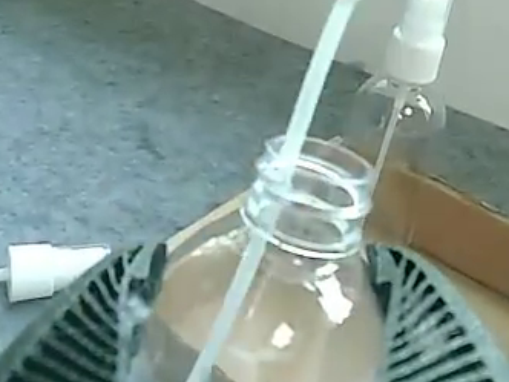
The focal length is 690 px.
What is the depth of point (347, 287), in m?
0.11
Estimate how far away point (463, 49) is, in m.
0.48
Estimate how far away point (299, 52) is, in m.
0.54
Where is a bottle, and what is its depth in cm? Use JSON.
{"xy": [393, 125], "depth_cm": 29.3}
